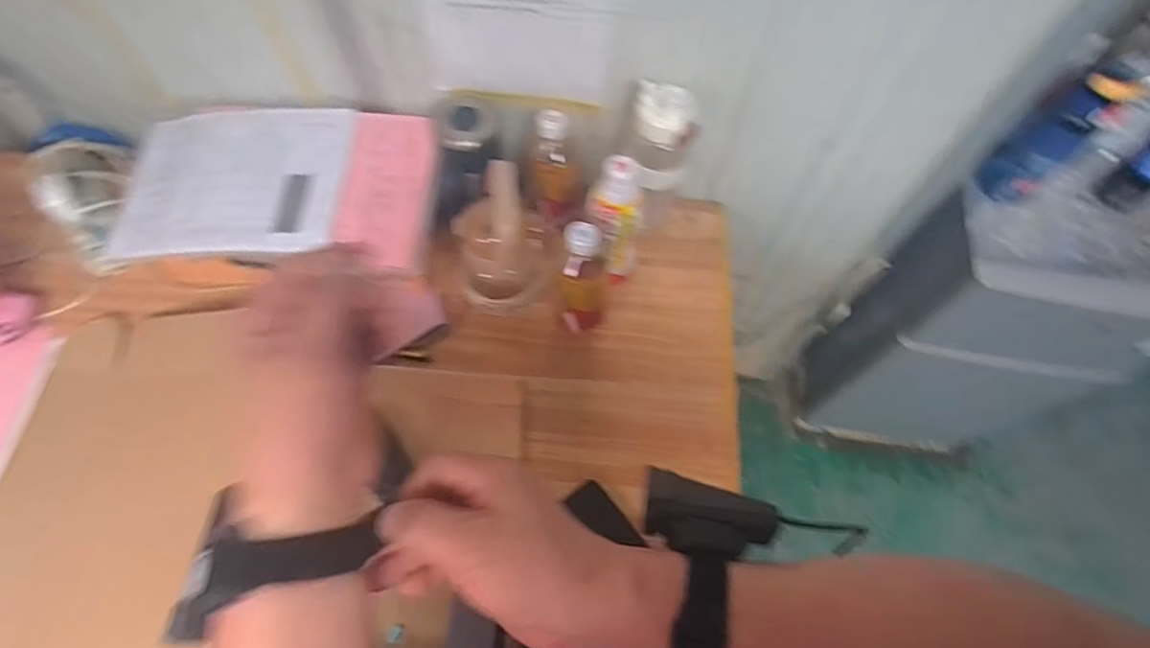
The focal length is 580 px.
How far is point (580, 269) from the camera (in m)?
0.666
